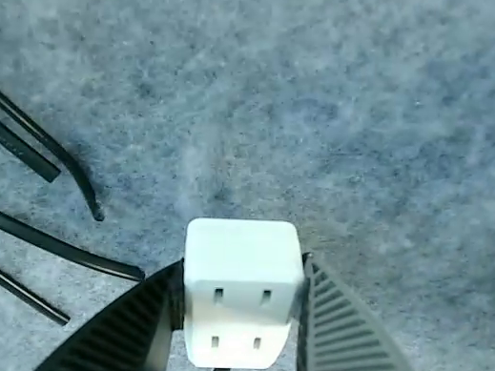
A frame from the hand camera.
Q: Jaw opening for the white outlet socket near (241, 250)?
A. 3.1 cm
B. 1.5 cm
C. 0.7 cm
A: A
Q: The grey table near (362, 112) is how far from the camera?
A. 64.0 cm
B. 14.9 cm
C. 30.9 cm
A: B
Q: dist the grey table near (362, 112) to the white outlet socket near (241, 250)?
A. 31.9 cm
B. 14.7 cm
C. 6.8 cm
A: C
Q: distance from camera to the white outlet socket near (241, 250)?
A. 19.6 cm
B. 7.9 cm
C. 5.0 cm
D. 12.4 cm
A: D
